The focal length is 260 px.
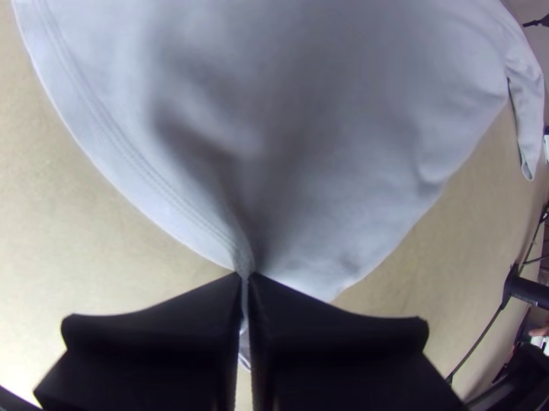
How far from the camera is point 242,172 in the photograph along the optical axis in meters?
0.109

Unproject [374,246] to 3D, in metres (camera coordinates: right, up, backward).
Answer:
(0.052, -0.021, -0.128)

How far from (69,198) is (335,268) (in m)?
0.123

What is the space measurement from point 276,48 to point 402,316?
17.1 centimetres

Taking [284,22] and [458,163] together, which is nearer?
[284,22]

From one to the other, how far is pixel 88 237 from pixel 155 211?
0.030 metres

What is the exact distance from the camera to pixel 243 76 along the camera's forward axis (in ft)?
0.348

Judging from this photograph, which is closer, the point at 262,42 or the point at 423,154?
the point at 262,42

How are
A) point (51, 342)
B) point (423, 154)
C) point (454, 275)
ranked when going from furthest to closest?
point (454, 275)
point (423, 154)
point (51, 342)

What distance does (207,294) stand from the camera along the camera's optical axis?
73 millimetres

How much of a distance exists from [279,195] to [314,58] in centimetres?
7.0

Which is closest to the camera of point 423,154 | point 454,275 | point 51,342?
point 51,342

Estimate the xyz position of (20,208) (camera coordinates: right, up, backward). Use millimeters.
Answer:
(-103, -1, -70)

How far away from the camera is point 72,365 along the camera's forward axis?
2.9cm

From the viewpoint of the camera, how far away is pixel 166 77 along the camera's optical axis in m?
0.097

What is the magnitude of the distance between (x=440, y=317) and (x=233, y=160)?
19.5 cm

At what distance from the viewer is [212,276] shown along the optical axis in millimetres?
102

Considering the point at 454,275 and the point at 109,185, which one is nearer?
the point at 109,185

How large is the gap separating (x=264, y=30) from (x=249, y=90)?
1.33 inches

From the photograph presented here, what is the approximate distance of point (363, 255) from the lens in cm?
12.7

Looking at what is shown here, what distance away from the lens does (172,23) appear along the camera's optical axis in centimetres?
9.4

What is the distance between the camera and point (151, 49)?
0.093 metres

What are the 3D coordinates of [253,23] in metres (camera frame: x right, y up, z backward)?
(-0.007, 0.087, -0.103)
